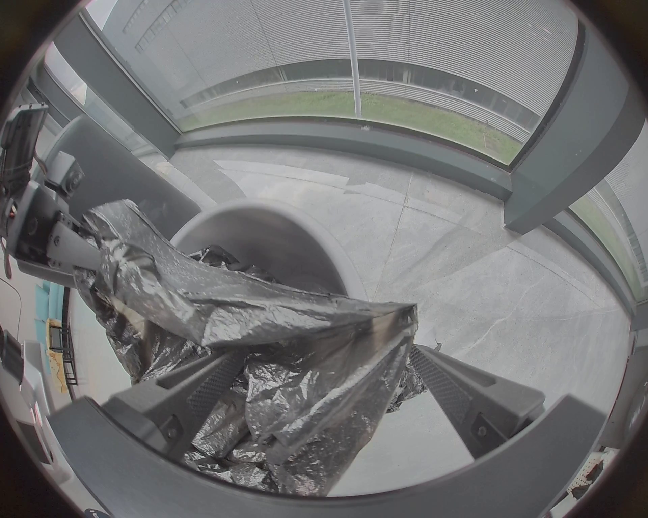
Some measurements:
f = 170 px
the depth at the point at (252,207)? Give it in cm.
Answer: about 13.6 cm
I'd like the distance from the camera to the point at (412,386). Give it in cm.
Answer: about 19.1 cm
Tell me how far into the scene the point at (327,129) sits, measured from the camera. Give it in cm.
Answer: about 40.1 cm
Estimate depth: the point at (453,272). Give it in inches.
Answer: about 11.4 in
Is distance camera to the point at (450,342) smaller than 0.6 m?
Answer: yes
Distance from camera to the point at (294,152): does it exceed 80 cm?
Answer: no
